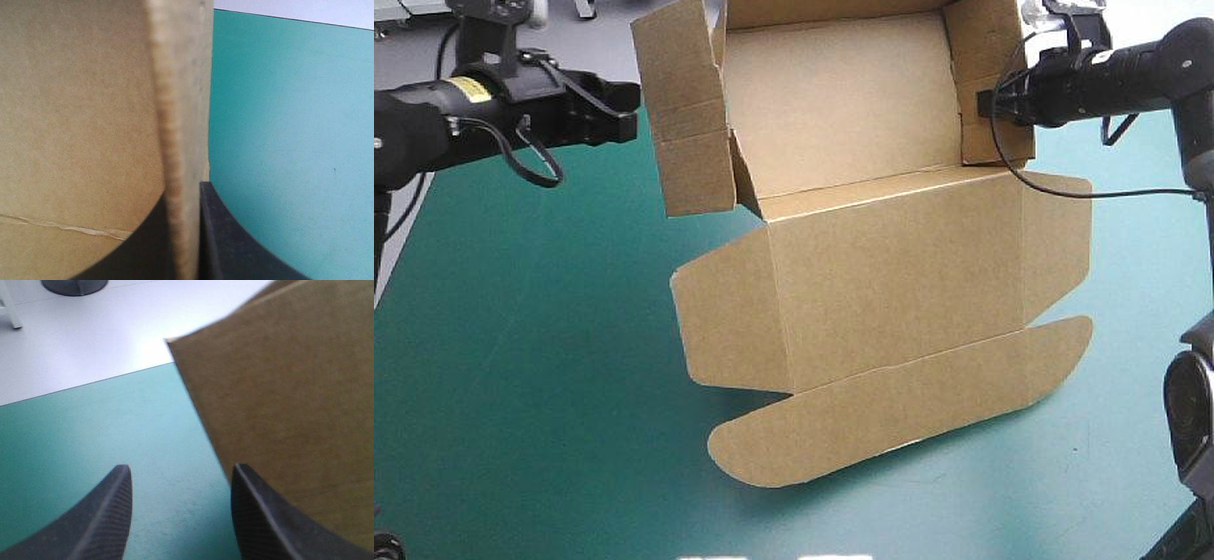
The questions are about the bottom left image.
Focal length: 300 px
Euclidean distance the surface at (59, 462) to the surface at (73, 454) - 2.4 centimetres
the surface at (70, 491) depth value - 47.1 centimetres
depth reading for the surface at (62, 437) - 52.3 centimetres
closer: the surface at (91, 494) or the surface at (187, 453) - the surface at (91, 494)
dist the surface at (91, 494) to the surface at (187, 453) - 44.6 centimetres
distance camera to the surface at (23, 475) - 47.5 centimetres
